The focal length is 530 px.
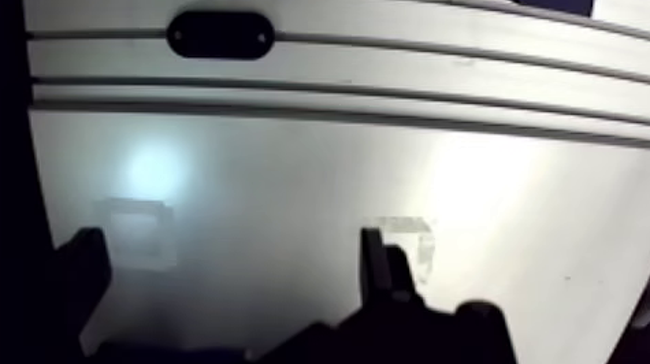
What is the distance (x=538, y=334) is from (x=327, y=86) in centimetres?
45.4

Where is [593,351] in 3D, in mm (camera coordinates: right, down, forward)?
(407, 257, 692)

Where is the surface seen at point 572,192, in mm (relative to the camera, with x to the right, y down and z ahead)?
(289, 12, 565)

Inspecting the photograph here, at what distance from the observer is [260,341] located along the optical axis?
2.178ft

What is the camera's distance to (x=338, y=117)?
0.53 m

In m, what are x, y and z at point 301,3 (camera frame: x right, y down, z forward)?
(-0.022, -0.168, 0.476)

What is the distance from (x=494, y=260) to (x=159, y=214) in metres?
0.40

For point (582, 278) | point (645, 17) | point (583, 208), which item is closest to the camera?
point (645, 17)

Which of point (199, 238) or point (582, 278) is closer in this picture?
point (199, 238)

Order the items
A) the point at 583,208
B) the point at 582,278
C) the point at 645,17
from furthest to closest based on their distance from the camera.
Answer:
the point at 582,278 → the point at 583,208 → the point at 645,17

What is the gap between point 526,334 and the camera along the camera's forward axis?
66.9 cm

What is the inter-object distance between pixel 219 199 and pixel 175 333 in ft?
0.72

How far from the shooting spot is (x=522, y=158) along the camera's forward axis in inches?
21.39

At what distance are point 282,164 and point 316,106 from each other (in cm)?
7.1

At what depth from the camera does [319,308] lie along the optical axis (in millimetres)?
641

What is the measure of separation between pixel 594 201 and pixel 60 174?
0.62m

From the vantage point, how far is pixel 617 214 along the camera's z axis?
57.9 cm

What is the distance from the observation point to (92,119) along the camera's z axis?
51.1 centimetres

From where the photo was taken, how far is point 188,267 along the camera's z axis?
603mm

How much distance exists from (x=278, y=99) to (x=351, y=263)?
0.691 ft

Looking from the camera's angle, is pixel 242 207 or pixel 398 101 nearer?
pixel 398 101

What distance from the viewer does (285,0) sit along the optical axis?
18.68 inches
